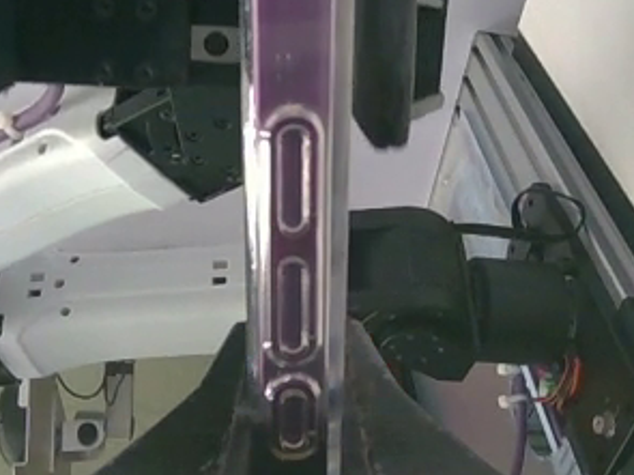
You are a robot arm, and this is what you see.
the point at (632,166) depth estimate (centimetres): 45.9
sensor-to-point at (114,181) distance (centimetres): 34.0
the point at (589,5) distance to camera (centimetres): 52.8
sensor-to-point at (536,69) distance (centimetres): 62.6
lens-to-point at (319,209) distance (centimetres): 9.0
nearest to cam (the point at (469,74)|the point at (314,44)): point at (314,44)
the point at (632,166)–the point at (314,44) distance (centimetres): 41.3
